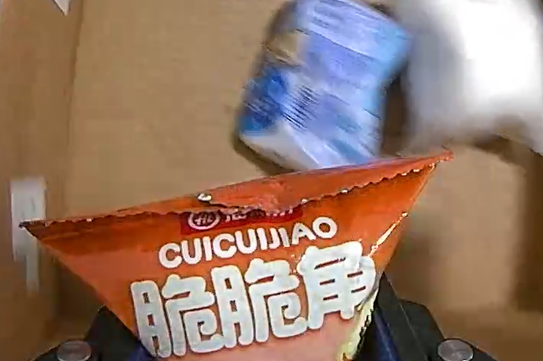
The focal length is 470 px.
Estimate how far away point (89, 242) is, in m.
0.09
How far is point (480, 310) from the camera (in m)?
0.28
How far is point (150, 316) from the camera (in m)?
0.08
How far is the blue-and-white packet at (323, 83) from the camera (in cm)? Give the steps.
Real size ≈ 7.0 cm
Edge pixels: (257, 65), (386, 100)
Apparent size = √((386 − 257)² + (100 − 65)²) = 134 px
Distance from the camera = focal length × real size / apparent size = 470 × 7.0 / 134 = 24.6 cm
